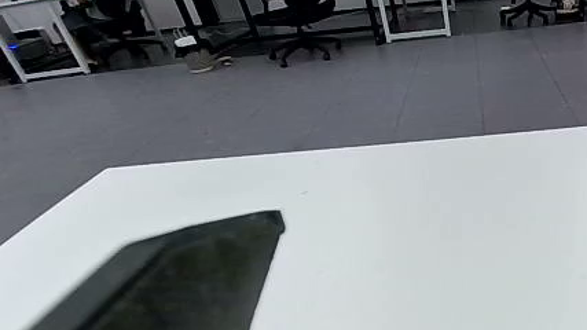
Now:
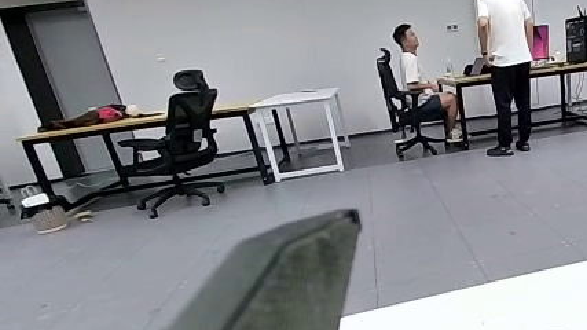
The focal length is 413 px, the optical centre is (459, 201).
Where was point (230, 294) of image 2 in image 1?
on the gripper
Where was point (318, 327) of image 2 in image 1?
on the gripper
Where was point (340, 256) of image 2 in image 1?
on the gripper
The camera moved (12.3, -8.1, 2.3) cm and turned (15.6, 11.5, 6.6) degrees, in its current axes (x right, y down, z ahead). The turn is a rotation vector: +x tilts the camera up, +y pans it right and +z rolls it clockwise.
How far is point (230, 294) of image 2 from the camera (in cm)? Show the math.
In image 1: it moves with the camera, so can't triangulate
Depth ≈ 6.0 cm
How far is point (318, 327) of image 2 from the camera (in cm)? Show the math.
In image 1: it moves with the camera, so can't triangulate
Depth ≈ 8.0 cm
